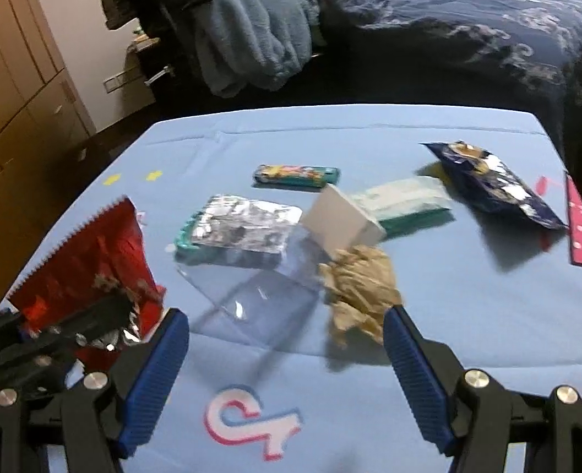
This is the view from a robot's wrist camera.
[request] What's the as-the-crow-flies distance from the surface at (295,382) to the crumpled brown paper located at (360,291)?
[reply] 6.4cm
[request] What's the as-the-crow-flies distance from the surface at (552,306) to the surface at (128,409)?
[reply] 22.8cm
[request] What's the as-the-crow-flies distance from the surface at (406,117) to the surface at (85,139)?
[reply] 165.5cm
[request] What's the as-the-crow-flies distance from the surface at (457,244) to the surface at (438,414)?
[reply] 17.5cm
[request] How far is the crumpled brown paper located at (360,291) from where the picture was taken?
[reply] 17.7cm
